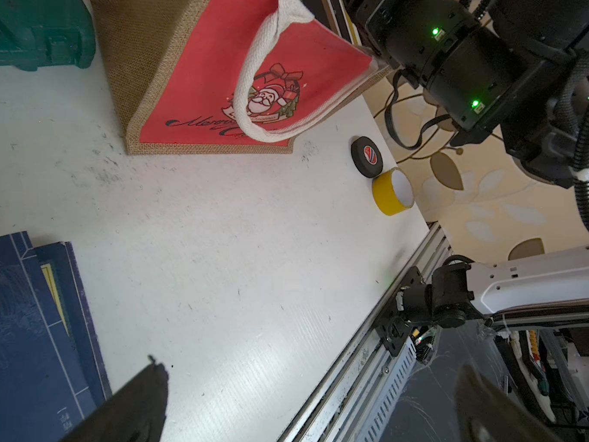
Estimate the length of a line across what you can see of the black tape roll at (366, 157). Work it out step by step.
Actual size ≈ 8.9 cm
Edges: (356, 138), (377, 176)
Size in the image = √((377 − 356)² + (176 − 138)²) = 43 px
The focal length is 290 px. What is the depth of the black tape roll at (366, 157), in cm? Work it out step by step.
Distance from the camera = focal length × actual size ÷ size in the image = 290 × 8.9 ÷ 43 = 60.0 cm
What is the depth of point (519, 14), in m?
0.186
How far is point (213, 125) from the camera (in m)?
0.352
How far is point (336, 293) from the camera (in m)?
0.473
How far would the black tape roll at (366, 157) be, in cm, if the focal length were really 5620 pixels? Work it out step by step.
Distance from the camera = focal length × actual size ÷ size in the image = 5620 × 8.9 ÷ 43 = 1163.2 cm
